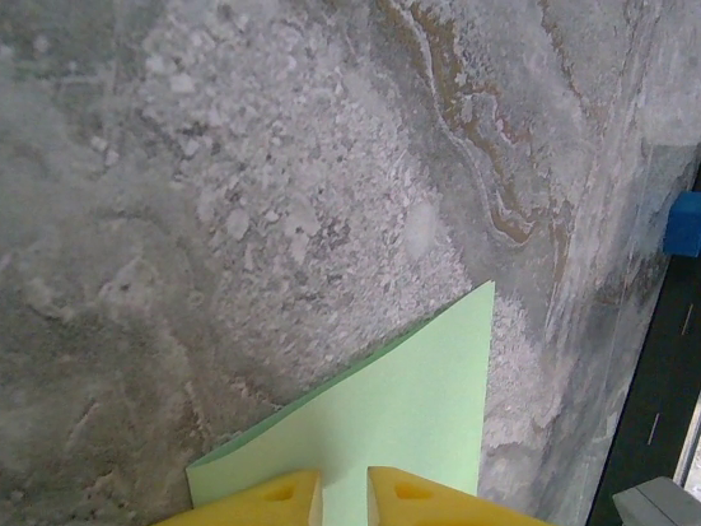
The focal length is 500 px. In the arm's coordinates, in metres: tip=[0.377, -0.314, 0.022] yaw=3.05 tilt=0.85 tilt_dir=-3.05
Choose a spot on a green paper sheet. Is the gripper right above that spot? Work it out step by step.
Green paper sheet: at (405, 410)
Going straight down, the gripper lands at: (316, 480)
Offset right in the image ≈ 0.029 m
Offset up in the image ≈ 0.003 m
Image right, in the arm's axes = (cos(yaw), sin(yaw)) = (cos(3.05), sin(3.05)) = (-0.996, 0.091)
Image up, in the arm's axes = (-sin(yaw), cos(yaw)) = (-0.091, -0.996)
Move = offset right × image right + offset up × image up = 0.029 × (-0.996, 0.091) + 0.003 × (-0.091, -0.996) = (-0.029, 0.000) m
New position = tip + move = (0.377, -0.314) + (-0.029, 0.000) = (0.348, -0.314) m
Length of the move = √((-0.029)² + 0.000²) = 0.029 m
Lined up (within 0.02 m)? 0.029 ≥ 0.02, so no
